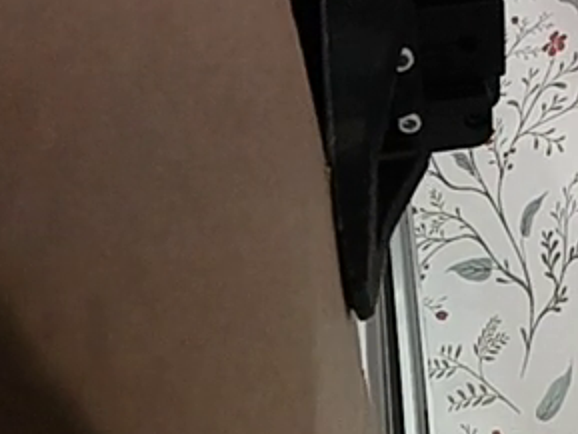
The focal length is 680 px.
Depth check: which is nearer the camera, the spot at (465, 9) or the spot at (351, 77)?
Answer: The spot at (351, 77), it seems.
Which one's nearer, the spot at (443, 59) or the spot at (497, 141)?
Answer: It looks like the spot at (443, 59) is nearer.
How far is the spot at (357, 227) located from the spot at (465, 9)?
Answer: Best guess: 7.7 cm.
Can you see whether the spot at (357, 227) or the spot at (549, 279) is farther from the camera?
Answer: the spot at (549, 279)
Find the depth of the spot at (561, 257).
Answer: Close to 33.7 cm.
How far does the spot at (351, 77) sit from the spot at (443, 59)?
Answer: approx 5.0 cm
